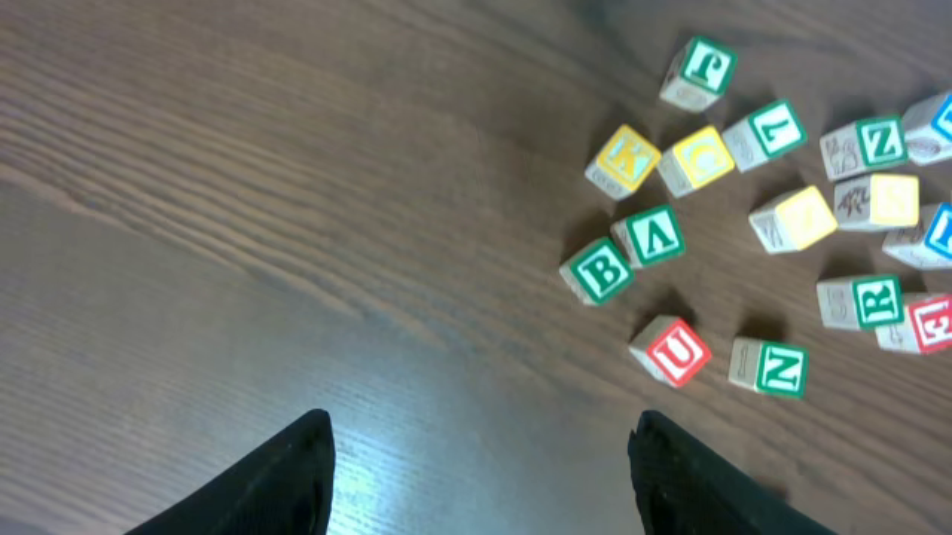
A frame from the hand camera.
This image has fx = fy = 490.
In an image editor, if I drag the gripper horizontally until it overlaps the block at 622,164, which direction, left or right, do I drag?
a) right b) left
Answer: a
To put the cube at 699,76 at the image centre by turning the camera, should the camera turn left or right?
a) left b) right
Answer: b
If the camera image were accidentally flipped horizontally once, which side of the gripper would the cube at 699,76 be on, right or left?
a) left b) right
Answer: a
